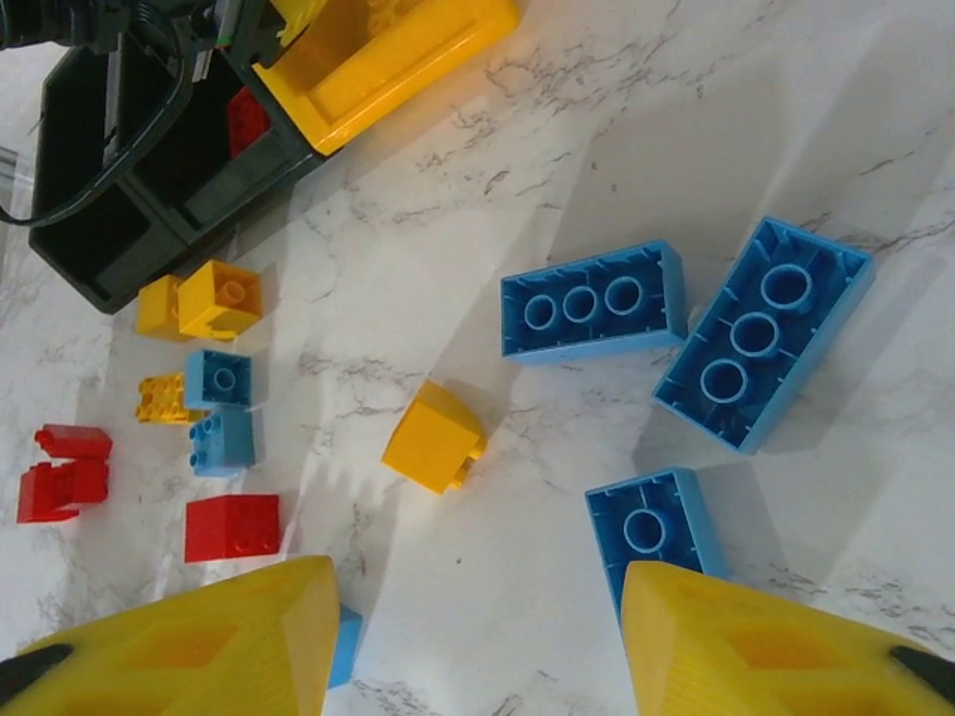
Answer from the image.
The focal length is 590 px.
If the arm must approach the yellow lego near column 439, row 439 from the side without crossing over the red lego near column 230, row 525 in the image, should it come from the right or left?
right
Going sideways from the right border of the picture to the long blue lego near column 648, row 518, would the path cross the red lego near column 230, row 525's horizontal position?
no
Suppose the robot is aiming for the long blue lego near column 648, row 518 but is positioned above the yellow lego near column 439, row 439 by mistake. To fix this, should it move right or left?
right
Were the two exactly the same model, which would appear tinier in this gripper's view, the red lego near column 230, row 525 or the long blue lego near column 648, row 518?
the red lego
